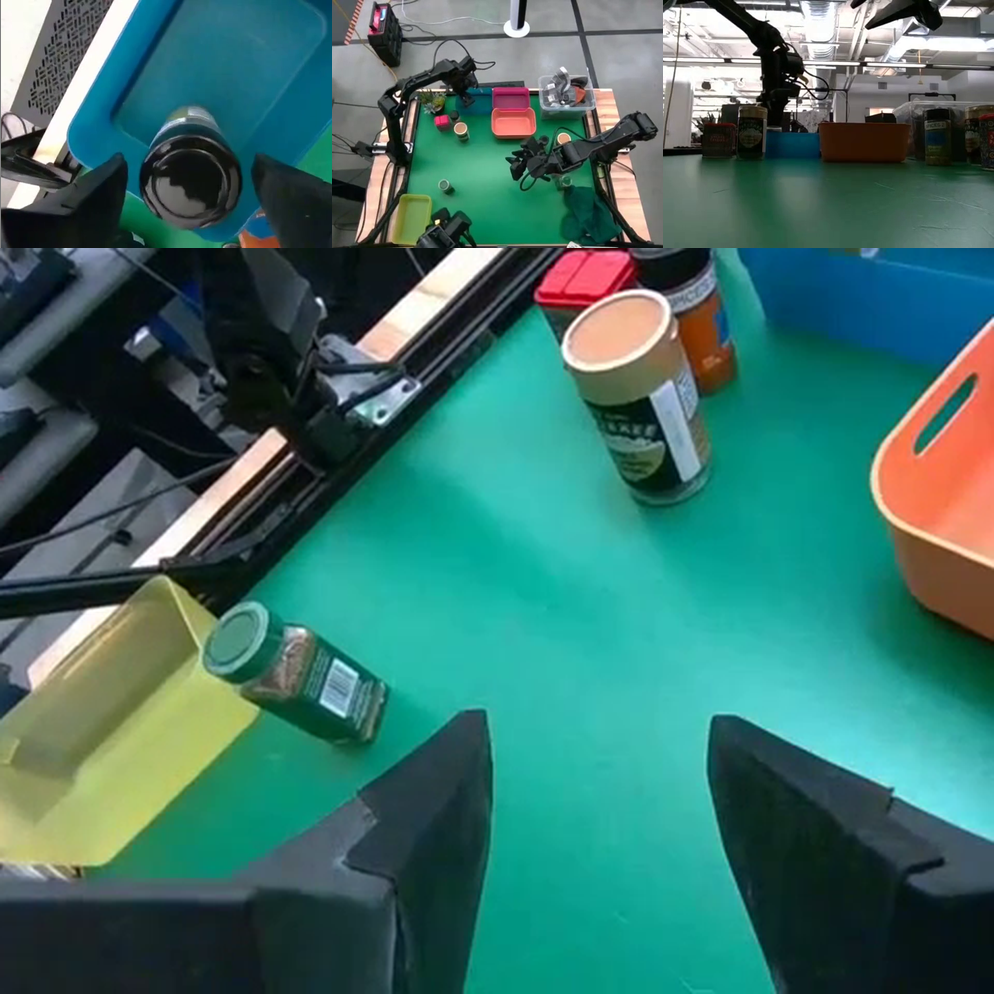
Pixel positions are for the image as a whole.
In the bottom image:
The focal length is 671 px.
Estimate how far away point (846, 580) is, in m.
0.346
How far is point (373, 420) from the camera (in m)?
0.554
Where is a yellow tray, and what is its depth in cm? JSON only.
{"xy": [95, 735], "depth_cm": 52.5}
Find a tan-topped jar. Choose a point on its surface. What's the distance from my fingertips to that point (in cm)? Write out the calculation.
Where the fingertips would meet: at (597, 737), depth ≈ 10.9 cm
Tan-topped jar: at (638, 395), depth ≈ 34.6 cm
Ahead = object depth − fingertip depth = 34.6 − 10.9 = 23.7 cm
Right of the fingertips ≈ 4.4 cm
Down from the fingertips ≈ -13.6 cm
Distance = √(ahead² + right² + down²) = √(23.7² + 4.4² + (-13.6)²) = 27.7 cm
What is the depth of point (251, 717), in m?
0.471
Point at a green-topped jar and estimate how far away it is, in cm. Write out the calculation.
Pixel: (293, 671)
Opposite edges: (213, 631), (380, 718)
Size in the image = √((380 − 213)² + (718 − 631)²) = 188 px
True size ≈ 11.1 cm
Depth = focal length × true size / size in the image = 671 × 11.1 / 188 = 39.6 cm
